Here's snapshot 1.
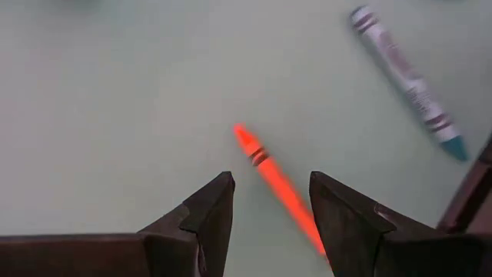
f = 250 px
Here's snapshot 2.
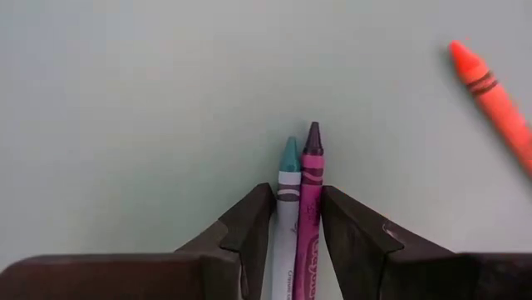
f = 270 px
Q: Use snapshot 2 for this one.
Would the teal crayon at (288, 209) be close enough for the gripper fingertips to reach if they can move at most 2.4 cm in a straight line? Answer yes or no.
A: yes
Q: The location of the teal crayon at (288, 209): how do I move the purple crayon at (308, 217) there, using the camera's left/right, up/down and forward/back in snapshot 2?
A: left 0.7 cm, then up 0.3 cm, then back 0.0 cm
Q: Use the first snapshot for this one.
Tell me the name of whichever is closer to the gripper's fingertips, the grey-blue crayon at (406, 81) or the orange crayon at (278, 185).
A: the orange crayon
